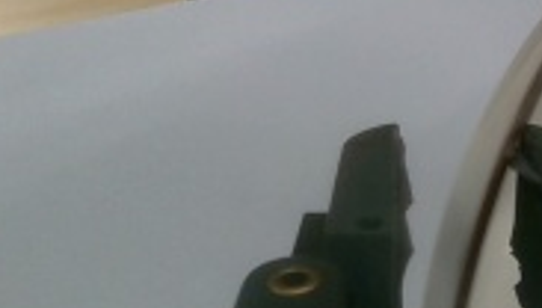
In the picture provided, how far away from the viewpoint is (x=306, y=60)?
1.118ft

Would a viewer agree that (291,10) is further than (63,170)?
Yes

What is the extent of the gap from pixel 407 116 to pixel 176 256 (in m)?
0.147

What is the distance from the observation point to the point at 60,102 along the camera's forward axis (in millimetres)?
281

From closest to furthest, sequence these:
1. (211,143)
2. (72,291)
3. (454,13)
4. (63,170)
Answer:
(72,291) → (63,170) → (211,143) → (454,13)

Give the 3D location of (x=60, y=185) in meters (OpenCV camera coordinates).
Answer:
(-0.075, 0.011, 0.256)

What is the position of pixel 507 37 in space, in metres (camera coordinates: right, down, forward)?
(0.160, -0.080, 0.414)

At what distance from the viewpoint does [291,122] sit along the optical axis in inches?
12.17

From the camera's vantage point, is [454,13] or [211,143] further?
[454,13]

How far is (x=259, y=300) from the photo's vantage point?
0.222 feet

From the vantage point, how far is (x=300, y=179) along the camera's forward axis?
28.8cm

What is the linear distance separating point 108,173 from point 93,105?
0.036 metres

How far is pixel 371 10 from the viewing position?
1.276 feet

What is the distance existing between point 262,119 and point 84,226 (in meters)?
0.094

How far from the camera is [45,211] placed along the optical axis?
9.74 inches

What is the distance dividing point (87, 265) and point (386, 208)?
7.08 inches

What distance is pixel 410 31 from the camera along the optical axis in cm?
38.7

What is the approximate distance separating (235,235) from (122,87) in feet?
0.281

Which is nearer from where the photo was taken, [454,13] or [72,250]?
[72,250]

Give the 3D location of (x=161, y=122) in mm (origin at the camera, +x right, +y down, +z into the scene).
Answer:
(-45, -13, 288)

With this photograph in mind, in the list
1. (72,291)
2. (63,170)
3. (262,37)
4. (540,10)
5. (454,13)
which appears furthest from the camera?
(540,10)

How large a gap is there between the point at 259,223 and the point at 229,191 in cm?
1.9

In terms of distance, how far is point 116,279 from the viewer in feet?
0.780
